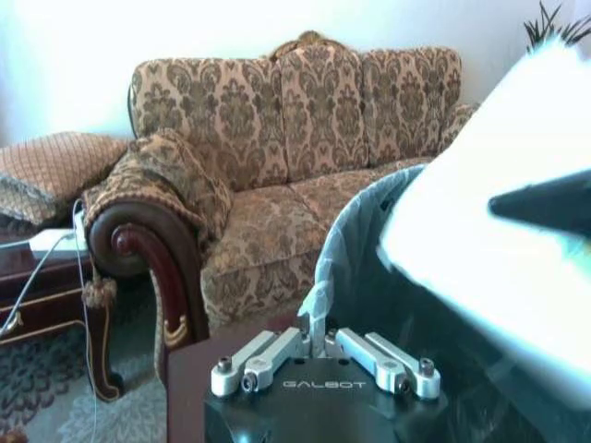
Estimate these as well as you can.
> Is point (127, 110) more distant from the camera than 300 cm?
no
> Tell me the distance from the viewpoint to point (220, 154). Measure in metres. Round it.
Somewhere near 1.58 m.
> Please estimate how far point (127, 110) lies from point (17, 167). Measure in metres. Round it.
Best guess: 0.60 m.
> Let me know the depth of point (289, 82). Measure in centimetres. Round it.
I'd estimate 170 cm.
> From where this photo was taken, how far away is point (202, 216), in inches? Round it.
Approximately 46 in.
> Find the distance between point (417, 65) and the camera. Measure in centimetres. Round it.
It's about 194 cm away.
